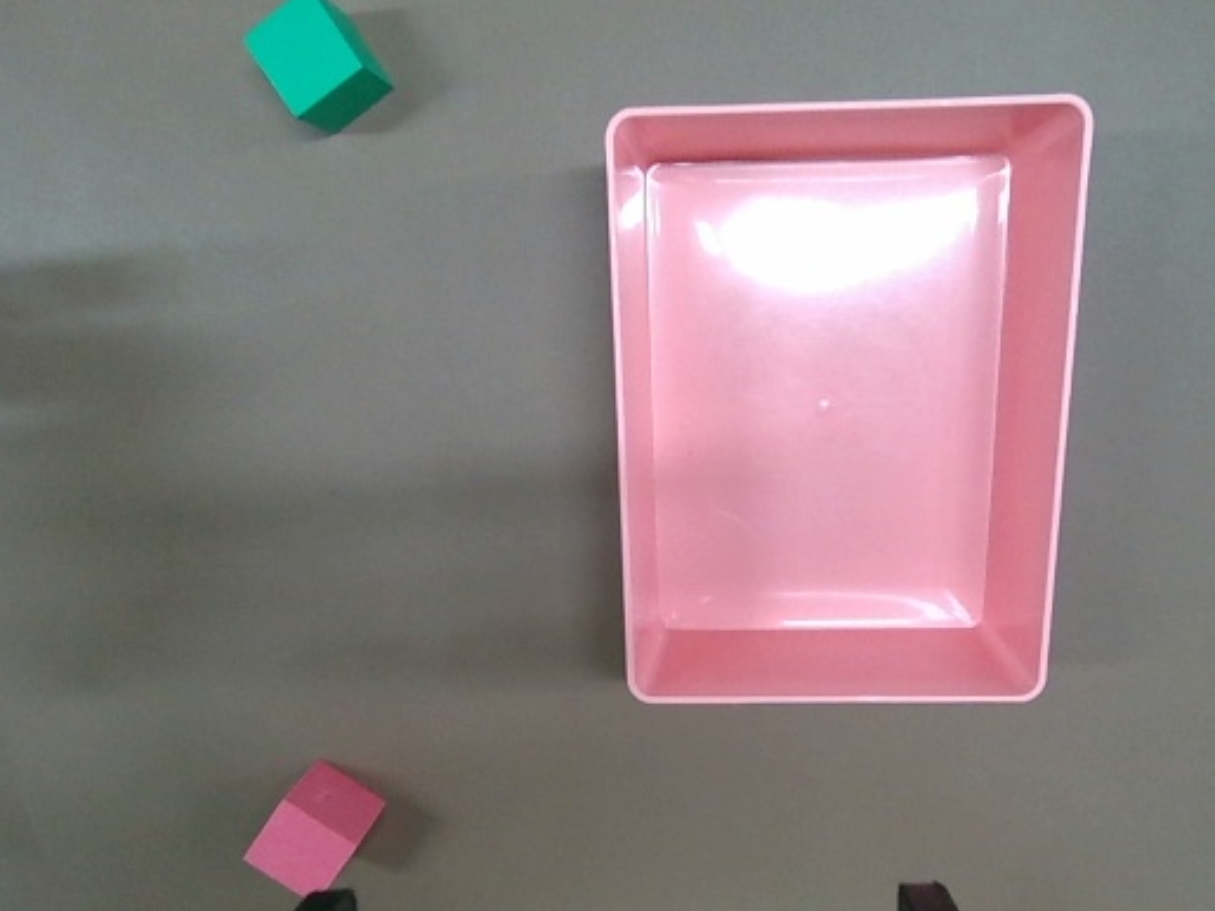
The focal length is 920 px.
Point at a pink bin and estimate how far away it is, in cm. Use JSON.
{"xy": [843, 279], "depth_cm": 55.9}
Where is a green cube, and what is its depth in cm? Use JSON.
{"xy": [310, 48], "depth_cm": 49.5}
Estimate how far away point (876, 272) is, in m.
0.56
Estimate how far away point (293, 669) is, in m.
0.65
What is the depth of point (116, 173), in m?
0.56
